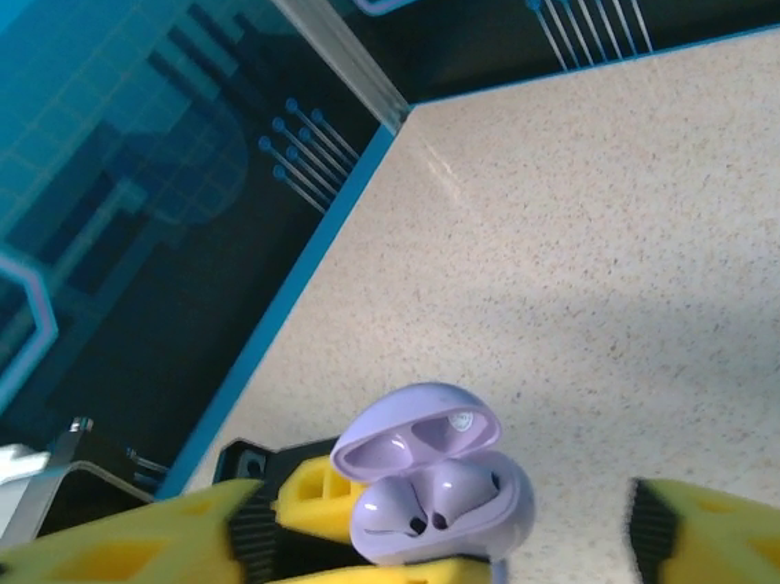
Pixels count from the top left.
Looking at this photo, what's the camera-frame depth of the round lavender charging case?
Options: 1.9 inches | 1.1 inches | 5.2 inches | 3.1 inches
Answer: 5.2 inches
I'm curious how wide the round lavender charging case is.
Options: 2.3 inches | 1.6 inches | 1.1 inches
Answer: 1.6 inches
